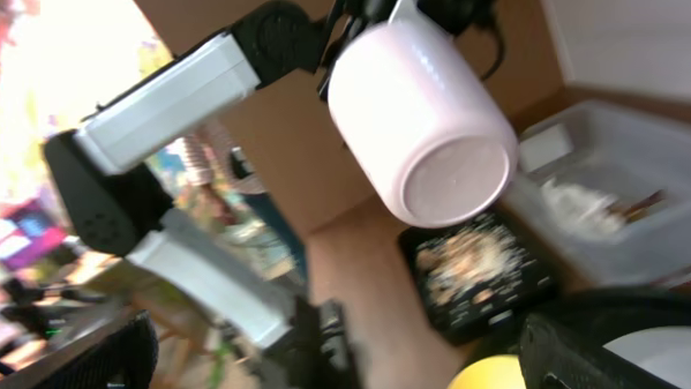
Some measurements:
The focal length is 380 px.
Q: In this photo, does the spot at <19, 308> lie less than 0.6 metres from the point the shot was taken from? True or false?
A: false
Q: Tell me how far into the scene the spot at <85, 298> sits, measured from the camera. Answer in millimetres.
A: 1402 millimetres
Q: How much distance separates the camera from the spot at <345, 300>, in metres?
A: 0.724 metres
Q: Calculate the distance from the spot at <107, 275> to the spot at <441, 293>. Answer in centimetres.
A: 187.8 centimetres
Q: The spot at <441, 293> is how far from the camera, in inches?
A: 23.8 inches
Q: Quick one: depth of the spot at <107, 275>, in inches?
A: 73.4 inches
